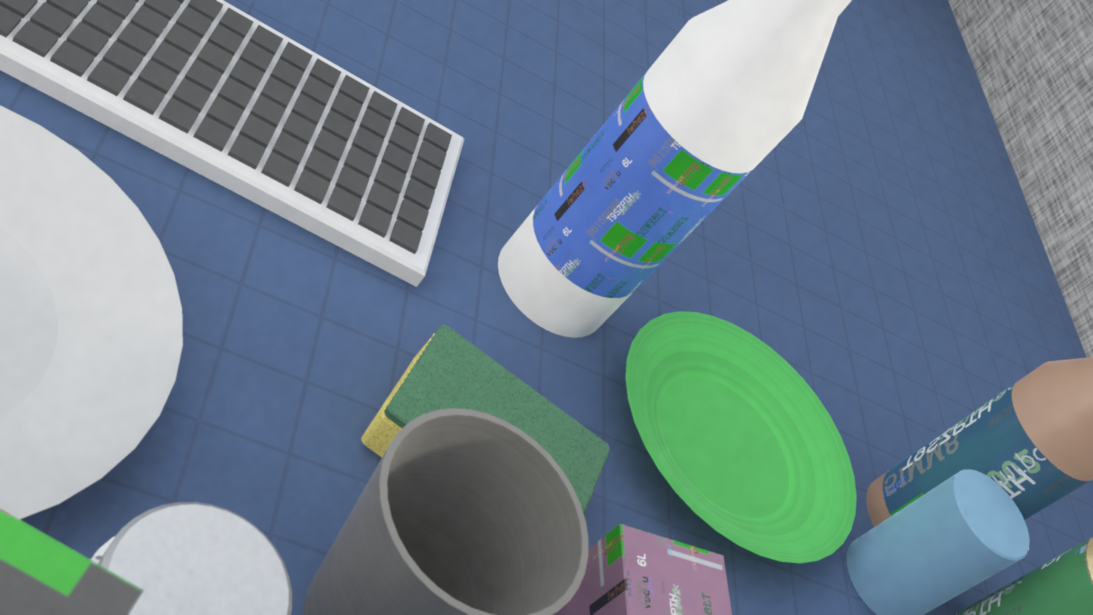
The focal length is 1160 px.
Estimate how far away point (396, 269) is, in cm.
62.8
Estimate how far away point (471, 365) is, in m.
0.58
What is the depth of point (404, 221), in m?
0.64
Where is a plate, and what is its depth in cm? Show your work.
Location: (741, 437)
Edges: (642, 328), (839, 547)
Apparent span = sqrt((839 - 642)^2 + (547 - 328)^2) = 295 px
Real span: about 17.0 cm
Distance from the camera = focal length * real span / apparent span = 1160 * 17.0 / 295 = 66.8 cm
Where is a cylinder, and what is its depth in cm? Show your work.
Location: (938, 546)
Edges: (856, 591), (1013, 501)
Apparent span = sqrt((1013 - 856)^2 + (591 - 501)^2) = 181 px
Real span: about 10.4 cm
Distance from the camera = focal length * real span / apparent span = 1160 * 10.4 / 181 = 66.7 cm
